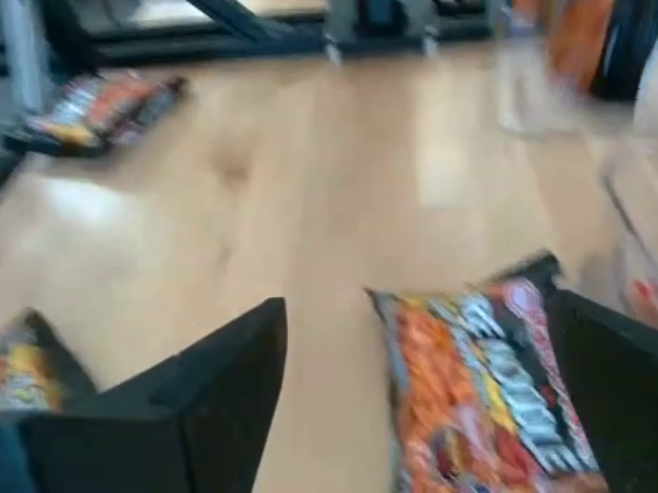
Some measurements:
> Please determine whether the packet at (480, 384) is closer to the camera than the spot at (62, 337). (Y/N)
Y.
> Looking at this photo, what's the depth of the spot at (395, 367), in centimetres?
Around 23.4 centimetres.
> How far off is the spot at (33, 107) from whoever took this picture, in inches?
Maybe 19.0 inches.
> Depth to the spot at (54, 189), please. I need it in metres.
Roughly 0.416 metres.
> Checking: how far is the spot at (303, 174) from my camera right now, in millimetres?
About 382 millimetres.
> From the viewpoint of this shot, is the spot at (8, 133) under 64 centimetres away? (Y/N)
Y.
